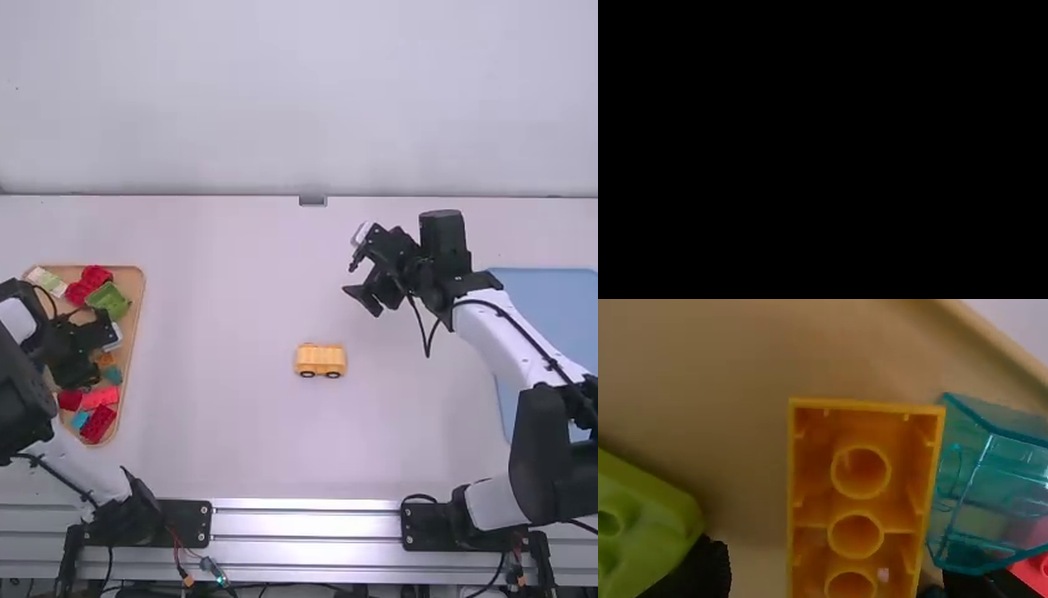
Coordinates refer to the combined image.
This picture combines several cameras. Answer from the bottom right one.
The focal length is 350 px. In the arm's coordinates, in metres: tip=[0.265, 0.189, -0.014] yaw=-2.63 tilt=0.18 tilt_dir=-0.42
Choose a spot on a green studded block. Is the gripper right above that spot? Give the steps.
Green studded block: at (640, 492)
Going straight down, the gripper lands at: (835, 558)
Gap right in the picture ≈ -0.047 m
Gap up in the picture ≈ 0.023 m
Picture right, in the arm's axes = (cos(yaw), sin(yaw)) = (cos(-2.63), sin(-2.63)) = (-0.872, -0.490)
Picture up, in the arm's axes = (-sin(yaw), cos(yaw)) = (0.490, -0.872)
Move = gap right · picture right + gap up · picture up = -0.047 · (-0.872, -0.490) + 0.023 · (0.490, -0.872) = (0.052, 0.003) m
Target = tip + move = (0.265, 0.189) + (0.052, 0.003) = (0.317, 0.192) m
Length of the move = √(0.052² + 0.003²) = 0.052 m
Lined up (within 0.02 m)? 0.052 ≥ 0.02, so no
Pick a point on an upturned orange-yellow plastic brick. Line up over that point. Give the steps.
Upturned orange-yellow plastic brick: at (856, 490)
Going straight down, the gripper lands at: (835, 558)
Gap right in the picture ≈ 0.005 m
Gap up in the picture ≈ 0.028 m
Picture right, in the arm's axes = (cos(yaw), sin(yaw)) = (cos(-2.63), sin(-2.63)) = (-0.872, -0.490)
Picture up, in the arm's axes = (-sin(yaw), cos(yaw)) = (0.490, -0.872)
Move = gap right · picture right + gap up · picture up = 0.005 · (-0.872, -0.490) + 0.028 · (0.490, -0.872) = (0.009, -0.027) m
Target = tip + move = (0.265, 0.189) + (0.009, -0.027) = (0.274, 0.162) m
Length of the move = √(0.009² + (-0.027)²) = 0.028 m
Lined up already (within 0.02 m)? 0.028 ≥ 0.02, so no
